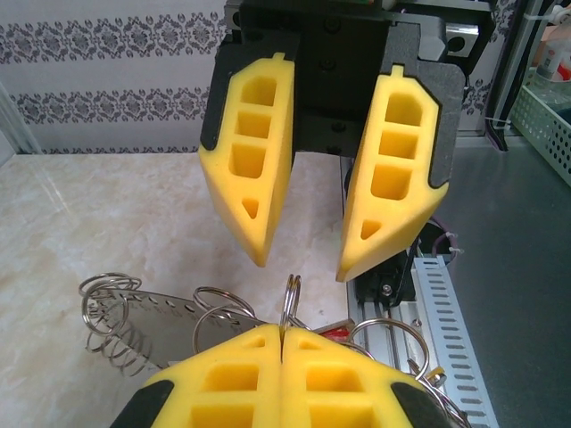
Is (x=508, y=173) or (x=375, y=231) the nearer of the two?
(x=375, y=231)

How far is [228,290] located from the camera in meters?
0.453

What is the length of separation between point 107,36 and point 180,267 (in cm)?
47.8

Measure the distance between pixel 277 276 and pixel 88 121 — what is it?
60.1cm

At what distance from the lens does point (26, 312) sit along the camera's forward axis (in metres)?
0.448

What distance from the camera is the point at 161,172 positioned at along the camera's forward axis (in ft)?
2.201

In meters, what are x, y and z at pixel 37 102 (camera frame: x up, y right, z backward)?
(0.250, -0.532, -0.760)

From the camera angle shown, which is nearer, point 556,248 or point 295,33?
point 295,33

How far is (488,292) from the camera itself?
1.378 ft

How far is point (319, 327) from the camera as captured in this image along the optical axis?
1.325 ft

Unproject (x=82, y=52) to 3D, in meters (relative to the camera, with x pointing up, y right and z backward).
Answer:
(0.321, -0.384, -0.676)

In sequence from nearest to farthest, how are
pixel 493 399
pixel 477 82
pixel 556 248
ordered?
pixel 493 399, pixel 556 248, pixel 477 82

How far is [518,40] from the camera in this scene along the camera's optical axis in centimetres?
56.6

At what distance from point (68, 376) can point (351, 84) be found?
42.2 cm

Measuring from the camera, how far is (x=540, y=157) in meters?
0.613

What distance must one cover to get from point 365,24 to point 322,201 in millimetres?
458

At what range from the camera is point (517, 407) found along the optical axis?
32.6cm
